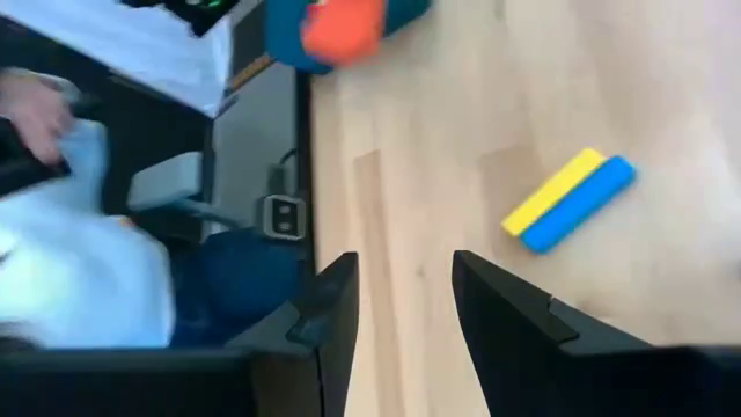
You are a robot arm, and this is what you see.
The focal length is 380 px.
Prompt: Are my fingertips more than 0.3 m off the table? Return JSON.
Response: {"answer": false}

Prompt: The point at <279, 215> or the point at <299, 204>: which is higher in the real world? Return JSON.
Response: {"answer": "point at <279, 215>"}

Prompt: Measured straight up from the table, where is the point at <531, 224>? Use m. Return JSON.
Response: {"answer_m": 0.024}

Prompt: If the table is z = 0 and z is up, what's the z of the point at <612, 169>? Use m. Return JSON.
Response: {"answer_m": 0.024}

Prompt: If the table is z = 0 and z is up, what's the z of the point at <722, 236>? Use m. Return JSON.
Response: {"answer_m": 0.000}

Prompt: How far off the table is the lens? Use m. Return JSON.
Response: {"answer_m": 0.278}

